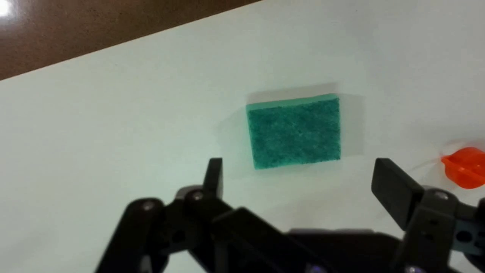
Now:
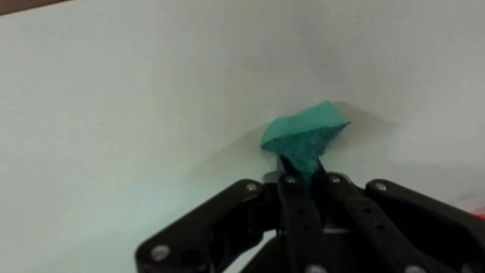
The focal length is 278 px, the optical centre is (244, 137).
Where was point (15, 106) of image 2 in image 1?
[175, 85]
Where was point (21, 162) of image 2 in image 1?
[177, 119]
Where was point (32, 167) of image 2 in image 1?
[183, 122]
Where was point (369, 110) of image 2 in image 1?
[399, 80]
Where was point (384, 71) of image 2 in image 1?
[411, 53]
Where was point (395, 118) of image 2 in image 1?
[417, 85]
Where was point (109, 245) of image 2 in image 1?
[226, 170]
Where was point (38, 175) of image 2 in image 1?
[186, 127]
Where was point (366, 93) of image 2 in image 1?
[398, 69]
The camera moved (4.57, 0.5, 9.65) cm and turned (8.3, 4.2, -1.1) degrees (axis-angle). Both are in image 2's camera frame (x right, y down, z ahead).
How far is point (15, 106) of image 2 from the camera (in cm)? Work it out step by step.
In image 1: (175, 85)
Lens distortion: small
Without the rotation = (175, 85) rotated by (-8.3, -4.2, 1.1) degrees = (155, 124)
Shift in x = 155 - 15 = 140 px
Pixels from centre = 155 - 244 = -89 px
Depth = (focal length * move right - pixels from centre * move ahead) / shift = (278 * 4.57 - (-89) * 9.65) / 140 = (1270.46 - (-858.85)) / 140 = 2129.31 / 140 = 15.2 cm
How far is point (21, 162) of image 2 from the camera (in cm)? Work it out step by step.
In image 1: (177, 119)
Lens distortion: small
Without the rotation = (177, 119) rotated by (-8.3, -4.2, 1.1) degrees = (155, 158)
Shift in x = 155 - 21 = 134 px
Pixels from centre = 155 - 244 = -89 px
Depth = (focal length * move right - pixels from centre * move ahead) / shift = (278 * 4.57 - (-89) * 9.65) / 134 = (1270.46 - (-858.85)) / 134 = 2129.31 / 134 = 15.9 cm
